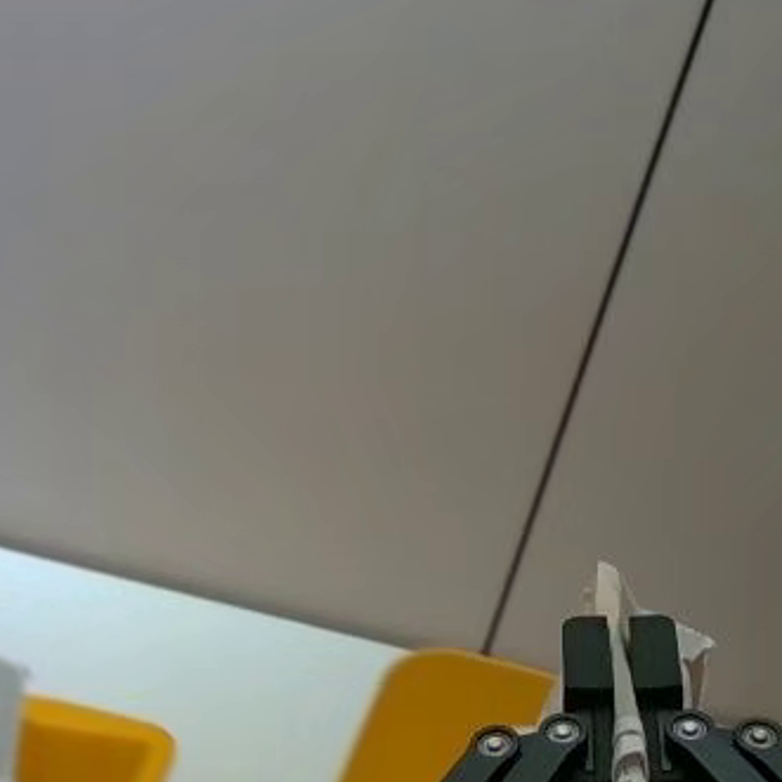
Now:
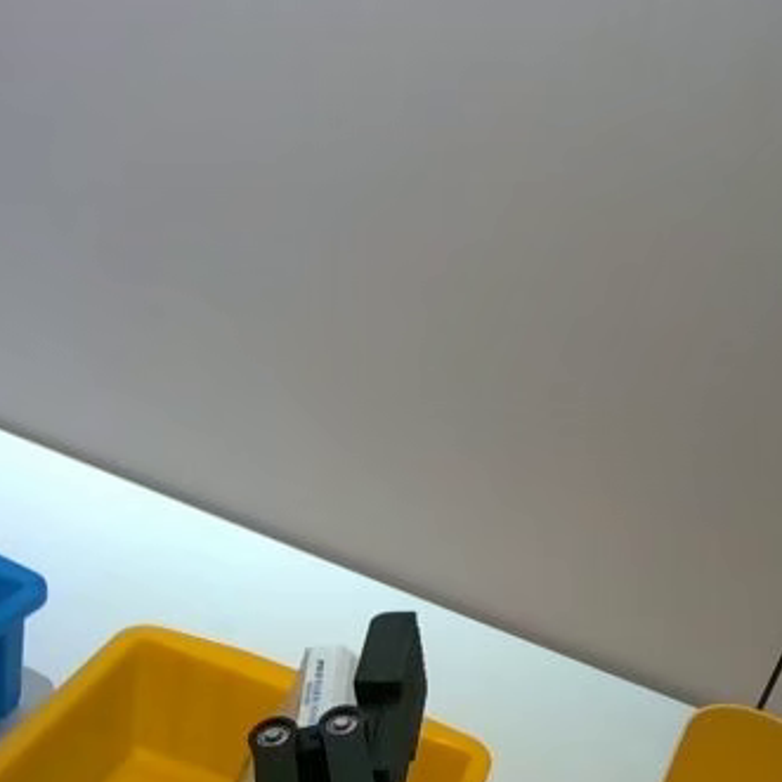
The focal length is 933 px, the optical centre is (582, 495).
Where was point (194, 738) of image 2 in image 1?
out of view
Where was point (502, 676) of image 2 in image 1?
[205, 646]
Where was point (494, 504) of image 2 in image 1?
[179, 460]
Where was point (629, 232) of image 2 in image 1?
[288, 151]
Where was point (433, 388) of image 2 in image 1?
[87, 336]
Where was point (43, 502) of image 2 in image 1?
out of view
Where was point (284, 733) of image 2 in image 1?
on the gripper
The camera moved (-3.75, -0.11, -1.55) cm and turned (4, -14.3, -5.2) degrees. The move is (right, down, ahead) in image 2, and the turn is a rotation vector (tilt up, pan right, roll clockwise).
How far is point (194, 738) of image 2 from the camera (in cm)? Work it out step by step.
Same point in image 1: out of view, so can't triangulate
Depth by eye ≈ 43.2 cm
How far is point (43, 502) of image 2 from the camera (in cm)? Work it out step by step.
Same point in image 1: out of view, so can't triangulate
Depth by eye ≈ 56.9 cm
